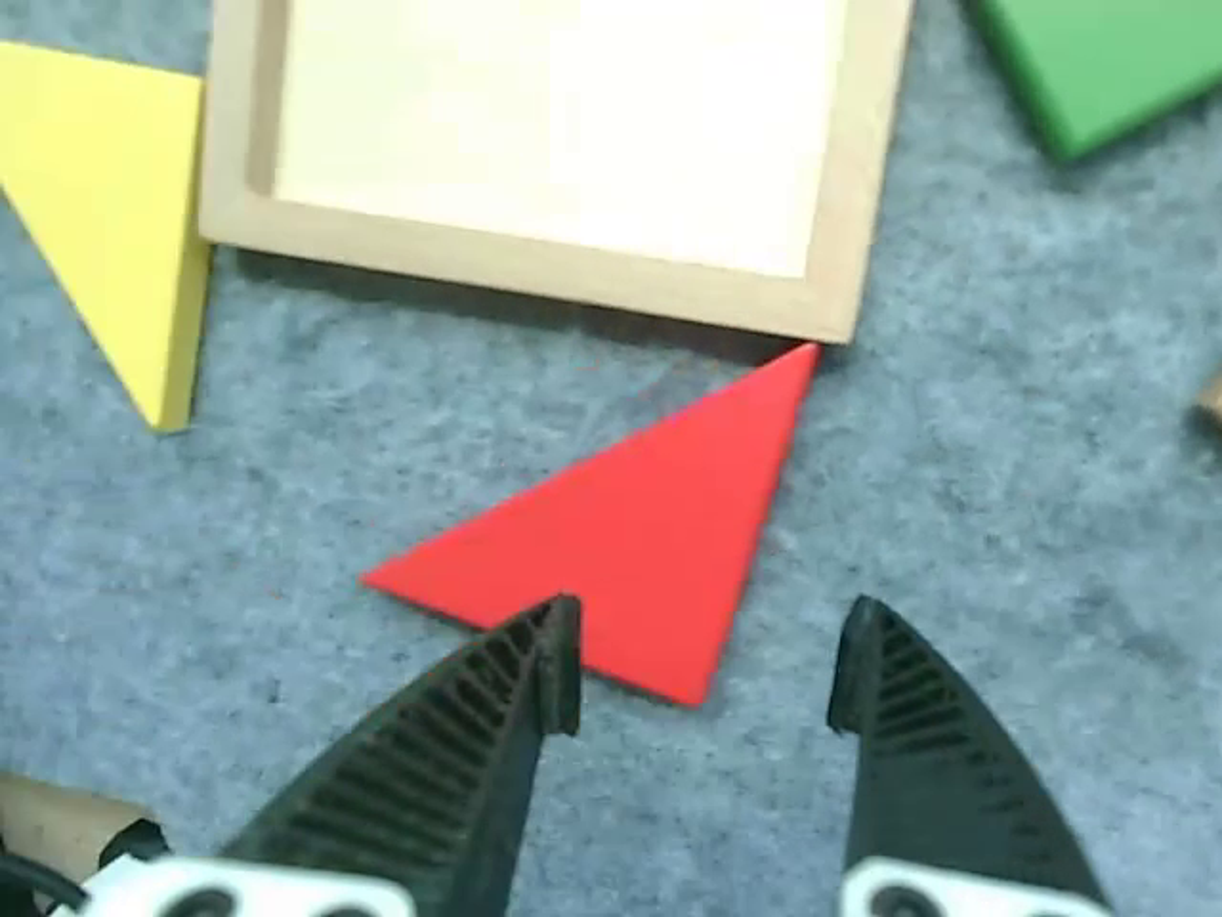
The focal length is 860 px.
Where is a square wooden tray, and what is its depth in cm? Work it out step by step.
Position in the image: (841, 230)
Opposite edges: (207, 77), (882, 173)
Size in the image = √((882 - 207)² + (173 - 77)²) = 682 px
True size ≈ 12.4 cm
Depth = focal length · true size / size in the image = 860 · 12.4 / 682 = 15.6 cm
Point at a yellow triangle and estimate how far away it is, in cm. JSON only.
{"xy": [115, 211], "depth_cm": 16.9}
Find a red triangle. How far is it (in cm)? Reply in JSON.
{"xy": [631, 526], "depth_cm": 15.6}
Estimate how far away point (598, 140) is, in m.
0.155
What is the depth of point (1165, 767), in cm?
14.9
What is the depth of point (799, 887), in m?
0.163
